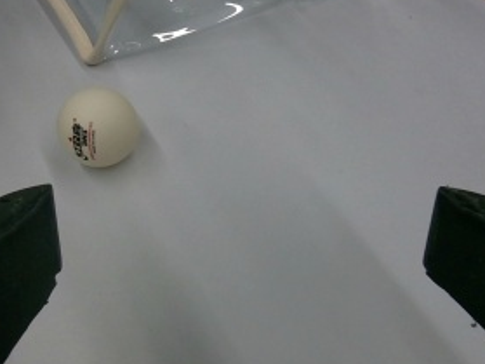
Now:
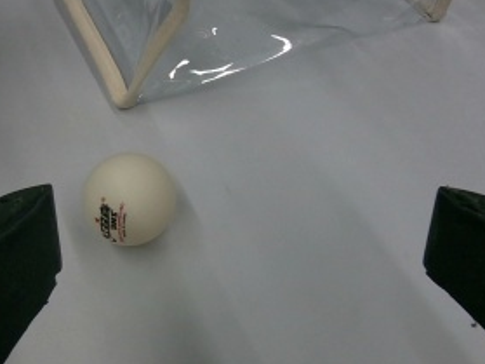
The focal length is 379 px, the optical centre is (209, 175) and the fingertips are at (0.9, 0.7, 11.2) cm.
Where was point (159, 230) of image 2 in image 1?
[126, 152]
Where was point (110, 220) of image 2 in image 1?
[81, 137]
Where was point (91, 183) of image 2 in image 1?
[64, 110]
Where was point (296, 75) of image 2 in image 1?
[245, 37]
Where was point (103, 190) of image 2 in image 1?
[74, 114]
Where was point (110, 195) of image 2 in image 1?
[80, 117]
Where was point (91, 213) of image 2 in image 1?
[65, 135]
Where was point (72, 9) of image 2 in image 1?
out of view
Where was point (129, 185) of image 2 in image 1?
[97, 111]
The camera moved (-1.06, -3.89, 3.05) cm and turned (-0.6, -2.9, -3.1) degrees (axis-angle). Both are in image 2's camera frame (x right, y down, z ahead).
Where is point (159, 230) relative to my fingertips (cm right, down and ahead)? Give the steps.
Same point in image 1: (126, 152)
Lens distortion: small
Without the rotation = (126, 152) rotated by (0.6, 2.9, 3.1) degrees = (147, 144)
Parallax in y = 144 - 230 = -86 px
Pixels from centre = 144 - 175 = -31 px
Depth = (focal length * move down - pixels from centre * move ahead) / parallax = (379 * (-3.89) - (-31) * 3.05) / (-86) = (-1474.31 - (-94.55)) / (-86) = -1379.76 / (-86) = 16.0 cm
Right of the camera = (x - centre x) * depth / focal length = (159 - 209) * 16.0 / 379 = -2.1 cm
Down from the camera = (y - centre y) * depth / focal length = (230 - 175) * 16.0 / 379 = 2.3 cm
Offset = (right, down, depth) - fingertips = (-2.1, 2.3, 16.0) - (0.9, 0.7, 11.2) = (-3.0, 1.6, 4.8) cm
Is that point where the fingertips would close? no
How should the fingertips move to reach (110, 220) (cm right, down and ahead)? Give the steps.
Same point in image 1: (81, 137)
Lens distortion: small
Without the rotation = (81, 137) rotated by (0.6, 2.9, 3.1) degrees = (104, 127)
Parallax in y = 127 - 220 = -93 px
Pixels from centre = 127 - 175 = -48 px
Depth = (focal length * move down - pixels from centre * move ahead) / parallax = (379 * (-3.89) - (-48) * 3.05) / (-93) = (-1474.31 - (-146.4)) / (-93) = -1327.91 / (-93) = 14.3 cm
Right of the camera = (x - centre x) * depth / focal length = (110 - 209) * 14.3 / 379 = -3.7 cm
Down from the camera = (y - centre y) * depth / focal length = (220 - 175) * 14.3 / 379 = 1.7 cm
Offset = (right, down, depth) - fingertips = (-3.7, 1.7, 14.3) - (0.9, 0.7, 11.2) = (-4.6, 1.0, 3.1) cm
Is that point where the fingertips would close? no
